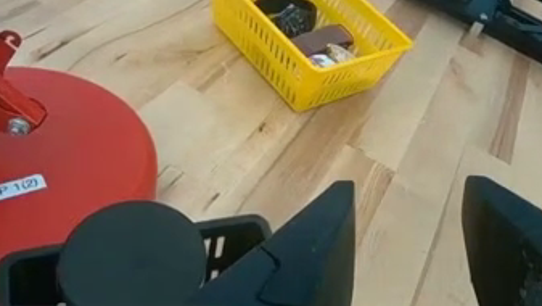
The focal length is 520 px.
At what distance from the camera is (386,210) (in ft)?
1.195

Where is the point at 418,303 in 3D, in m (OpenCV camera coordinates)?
(0.092, 0.093, 0.319)

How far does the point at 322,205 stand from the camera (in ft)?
0.302

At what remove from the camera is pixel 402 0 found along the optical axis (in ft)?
1.935

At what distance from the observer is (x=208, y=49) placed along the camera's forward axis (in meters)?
0.440

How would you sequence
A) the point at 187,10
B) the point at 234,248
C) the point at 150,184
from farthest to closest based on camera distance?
1. the point at 187,10
2. the point at 150,184
3. the point at 234,248

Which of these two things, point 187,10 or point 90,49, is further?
point 187,10

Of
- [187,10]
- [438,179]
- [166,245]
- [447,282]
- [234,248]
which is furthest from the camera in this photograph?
[187,10]

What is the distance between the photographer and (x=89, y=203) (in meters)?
0.288

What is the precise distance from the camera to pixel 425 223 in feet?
1.194

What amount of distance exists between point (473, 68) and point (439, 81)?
0.063 meters

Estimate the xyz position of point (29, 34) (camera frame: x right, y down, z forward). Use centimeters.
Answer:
(-17.0, -8.6, 40.2)

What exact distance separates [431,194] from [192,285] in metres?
0.249

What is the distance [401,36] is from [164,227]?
0.967 ft

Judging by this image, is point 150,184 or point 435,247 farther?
point 435,247

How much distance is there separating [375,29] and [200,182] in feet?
0.686

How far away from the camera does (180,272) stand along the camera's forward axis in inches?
7.37

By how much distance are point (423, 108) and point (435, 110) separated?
0.038 feet

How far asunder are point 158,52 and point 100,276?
0.270 m

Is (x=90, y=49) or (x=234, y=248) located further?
(x=90, y=49)

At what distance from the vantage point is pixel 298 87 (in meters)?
0.391

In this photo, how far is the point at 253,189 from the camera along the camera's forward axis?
35.2 cm

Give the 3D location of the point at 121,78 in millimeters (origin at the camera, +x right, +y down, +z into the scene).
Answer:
(-105, -54, 395)
